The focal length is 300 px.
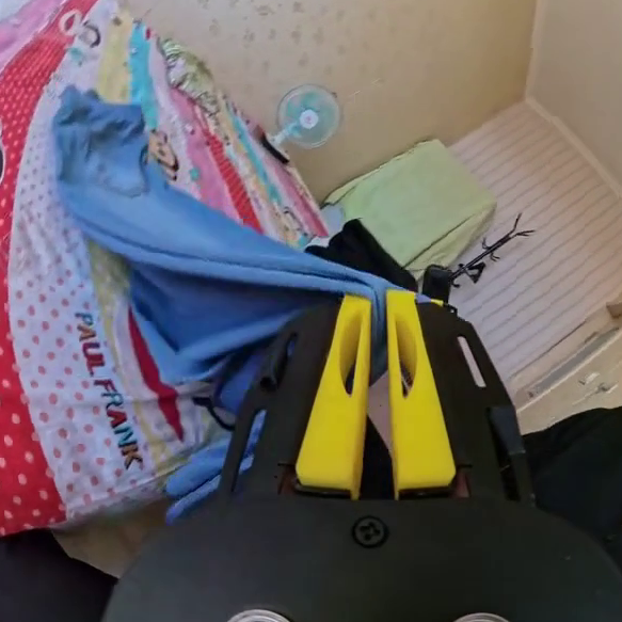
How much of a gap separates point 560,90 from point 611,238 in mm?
1433

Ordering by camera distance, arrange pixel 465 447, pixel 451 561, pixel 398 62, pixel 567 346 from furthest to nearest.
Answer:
pixel 567 346
pixel 398 62
pixel 465 447
pixel 451 561

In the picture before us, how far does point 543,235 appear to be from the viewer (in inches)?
77.38

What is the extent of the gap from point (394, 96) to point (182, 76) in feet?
4.858

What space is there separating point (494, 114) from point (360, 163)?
149.5 centimetres

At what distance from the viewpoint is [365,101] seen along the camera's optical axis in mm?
1700

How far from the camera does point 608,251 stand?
168.6cm

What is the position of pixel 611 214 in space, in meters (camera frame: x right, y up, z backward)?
(2.589, 0.858, -1.658)

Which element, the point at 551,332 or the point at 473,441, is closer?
the point at 473,441

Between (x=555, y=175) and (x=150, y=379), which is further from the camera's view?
(x=555, y=175)

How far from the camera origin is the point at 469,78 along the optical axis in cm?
168.9

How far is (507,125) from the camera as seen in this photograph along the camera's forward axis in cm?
212.1

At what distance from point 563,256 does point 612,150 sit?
3.598 ft

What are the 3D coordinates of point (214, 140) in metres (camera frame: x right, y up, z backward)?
(-0.362, 0.578, -0.946)

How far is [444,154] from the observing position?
6.986 feet

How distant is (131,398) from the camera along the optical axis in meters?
0.292

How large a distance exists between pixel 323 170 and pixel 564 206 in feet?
6.939

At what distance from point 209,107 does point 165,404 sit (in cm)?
117.0

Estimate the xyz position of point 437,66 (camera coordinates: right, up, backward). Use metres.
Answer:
(0.782, 1.720, -1.546)

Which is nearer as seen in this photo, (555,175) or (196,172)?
(196,172)

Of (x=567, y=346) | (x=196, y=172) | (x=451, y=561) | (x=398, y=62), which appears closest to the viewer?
(x=451, y=561)

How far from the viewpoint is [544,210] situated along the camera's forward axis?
196.3 centimetres

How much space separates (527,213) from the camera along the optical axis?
6.674 ft
